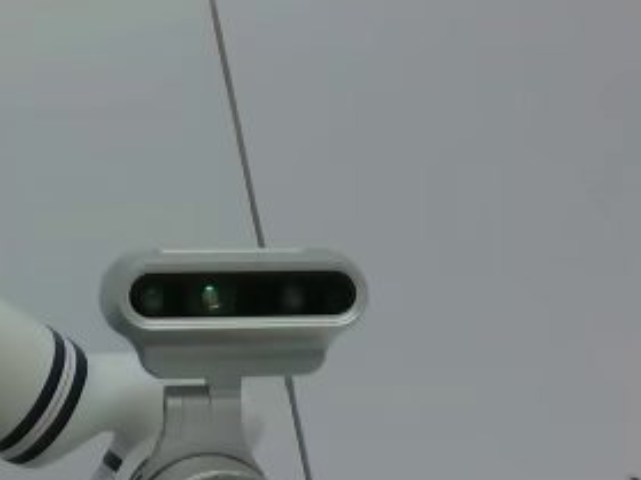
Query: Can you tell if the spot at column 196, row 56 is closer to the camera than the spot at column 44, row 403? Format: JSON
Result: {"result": false}
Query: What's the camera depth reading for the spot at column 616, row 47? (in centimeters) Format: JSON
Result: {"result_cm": 93.8}
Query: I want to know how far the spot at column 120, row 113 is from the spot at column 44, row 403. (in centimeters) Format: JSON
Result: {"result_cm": 33.7}
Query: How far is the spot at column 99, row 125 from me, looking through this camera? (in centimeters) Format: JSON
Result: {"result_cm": 87.6}
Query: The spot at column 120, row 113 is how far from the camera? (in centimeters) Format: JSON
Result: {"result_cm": 87.8}
